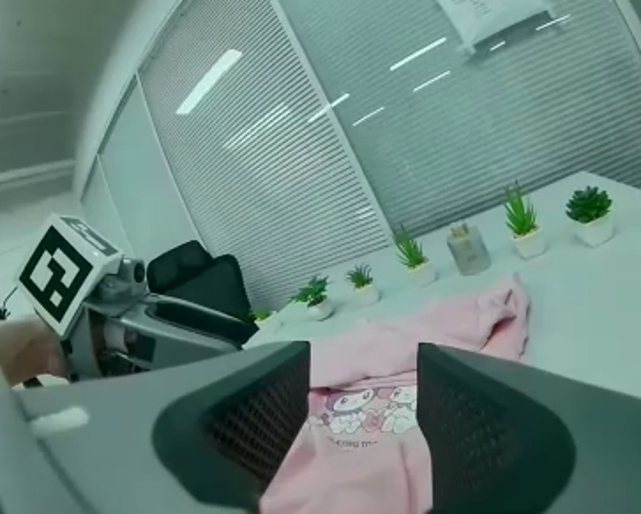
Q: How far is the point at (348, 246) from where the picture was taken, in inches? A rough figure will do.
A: 43 inches
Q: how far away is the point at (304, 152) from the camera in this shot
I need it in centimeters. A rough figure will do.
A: 103 centimeters
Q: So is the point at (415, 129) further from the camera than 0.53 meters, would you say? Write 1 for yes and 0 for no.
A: 1
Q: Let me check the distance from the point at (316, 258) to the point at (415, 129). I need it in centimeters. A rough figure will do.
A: 69 centimeters
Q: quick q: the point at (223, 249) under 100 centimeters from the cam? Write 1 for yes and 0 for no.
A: 0
